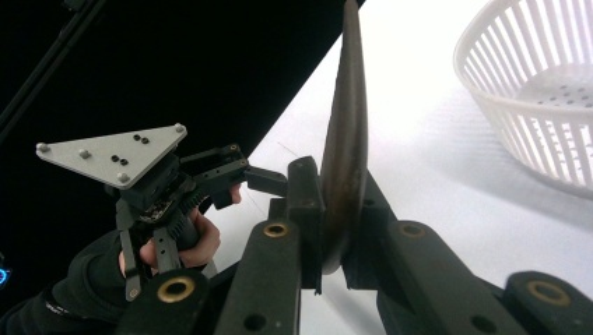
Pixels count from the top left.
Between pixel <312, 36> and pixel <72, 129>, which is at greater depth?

pixel <312, 36>

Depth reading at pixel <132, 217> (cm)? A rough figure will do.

roughly 23cm

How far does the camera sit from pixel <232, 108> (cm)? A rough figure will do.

roughly 112cm

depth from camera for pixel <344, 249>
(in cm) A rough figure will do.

roughly 8cm

